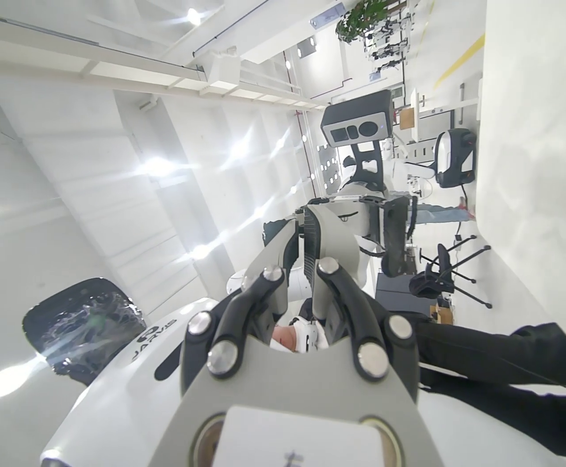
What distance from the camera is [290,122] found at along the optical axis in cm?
671.1

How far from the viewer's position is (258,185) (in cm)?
560.8

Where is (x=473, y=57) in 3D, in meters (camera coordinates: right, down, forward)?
(1.824, -1.691, 2.073)

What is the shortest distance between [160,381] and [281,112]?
720.5 cm

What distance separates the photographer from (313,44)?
19.479ft

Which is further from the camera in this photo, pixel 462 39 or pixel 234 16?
pixel 234 16

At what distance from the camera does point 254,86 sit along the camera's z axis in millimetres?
4985

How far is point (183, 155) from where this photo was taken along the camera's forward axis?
13.929ft

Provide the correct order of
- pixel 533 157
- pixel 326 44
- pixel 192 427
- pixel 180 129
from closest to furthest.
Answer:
pixel 192 427, pixel 533 157, pixel 180 129, pixel 326 44

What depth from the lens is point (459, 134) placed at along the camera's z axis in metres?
2.200

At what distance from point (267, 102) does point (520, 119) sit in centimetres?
671.9

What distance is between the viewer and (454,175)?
232.8 centimetres

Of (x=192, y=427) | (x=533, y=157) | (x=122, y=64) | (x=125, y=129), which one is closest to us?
(x=192, y=427)

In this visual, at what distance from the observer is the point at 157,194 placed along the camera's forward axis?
394.4cm

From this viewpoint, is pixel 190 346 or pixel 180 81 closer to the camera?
pixel 190 346

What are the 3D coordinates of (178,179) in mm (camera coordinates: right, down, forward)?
(-2616, -842, 4229)

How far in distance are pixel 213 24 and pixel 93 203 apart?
176.67 inches

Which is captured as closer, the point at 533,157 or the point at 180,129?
the point at 533,157

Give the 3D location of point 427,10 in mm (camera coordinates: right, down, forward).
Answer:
(2312, -3755, 3560)

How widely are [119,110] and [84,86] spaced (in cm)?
51.1

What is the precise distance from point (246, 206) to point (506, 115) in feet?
17.192

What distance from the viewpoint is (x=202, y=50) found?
4.633m

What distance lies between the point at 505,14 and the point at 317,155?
7081 millimetres
